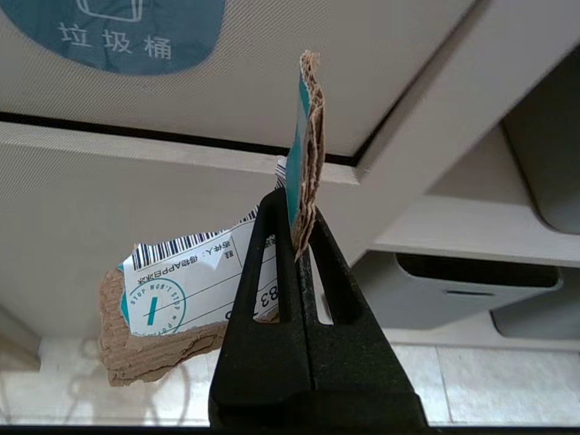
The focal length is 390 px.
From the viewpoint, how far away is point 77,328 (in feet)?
2.013

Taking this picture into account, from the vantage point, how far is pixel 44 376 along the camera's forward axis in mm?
659

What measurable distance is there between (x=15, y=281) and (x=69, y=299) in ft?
0.243

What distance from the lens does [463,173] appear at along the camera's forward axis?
0.487 metres

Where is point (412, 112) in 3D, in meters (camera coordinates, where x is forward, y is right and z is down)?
(0.223, 0.066, -0.058)

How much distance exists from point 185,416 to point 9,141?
1.974 ft

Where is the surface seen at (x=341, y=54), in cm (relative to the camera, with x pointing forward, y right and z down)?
(19.9, 2.5, -8.1)

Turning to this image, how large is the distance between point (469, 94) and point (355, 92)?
0.058m

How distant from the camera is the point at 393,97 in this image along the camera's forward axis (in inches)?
8.94

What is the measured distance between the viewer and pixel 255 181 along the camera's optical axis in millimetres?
271

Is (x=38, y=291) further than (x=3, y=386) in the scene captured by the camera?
No

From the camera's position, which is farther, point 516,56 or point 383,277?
point 383,277

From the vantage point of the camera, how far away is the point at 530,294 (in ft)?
1.958

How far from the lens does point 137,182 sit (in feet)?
0.855

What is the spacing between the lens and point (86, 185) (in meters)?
0.259

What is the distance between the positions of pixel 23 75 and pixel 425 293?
0.543 m

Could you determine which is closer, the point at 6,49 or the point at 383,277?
the point at 6,49
